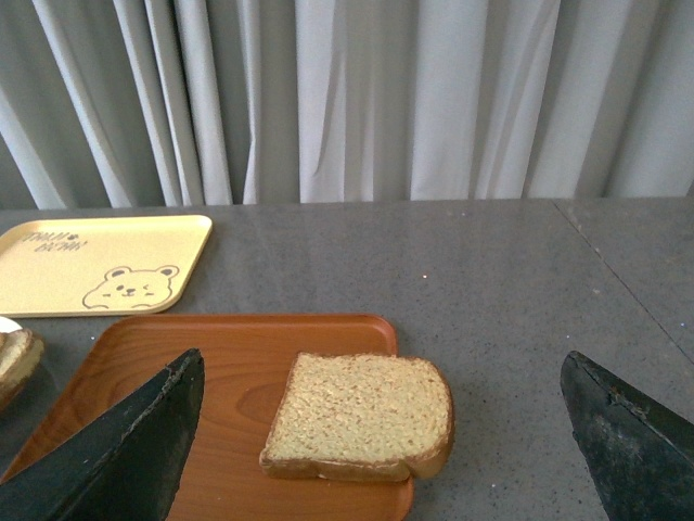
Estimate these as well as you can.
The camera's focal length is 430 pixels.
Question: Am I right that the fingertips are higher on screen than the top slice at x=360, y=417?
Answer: Yes.

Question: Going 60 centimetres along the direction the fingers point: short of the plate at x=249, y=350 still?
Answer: no

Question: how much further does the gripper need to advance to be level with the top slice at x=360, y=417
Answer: The top slice at x=360, y=417: 16.0 centimetres.

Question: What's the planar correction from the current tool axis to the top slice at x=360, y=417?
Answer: Shift 0.2 centimetres to the right and 20.5 centimetres down.

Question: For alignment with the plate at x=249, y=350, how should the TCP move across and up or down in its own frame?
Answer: Aligning the claw with the plate at x=249, y=350 in the gripper's frame takes 10.7 centimetres to the left and 22.3 centimetres down.

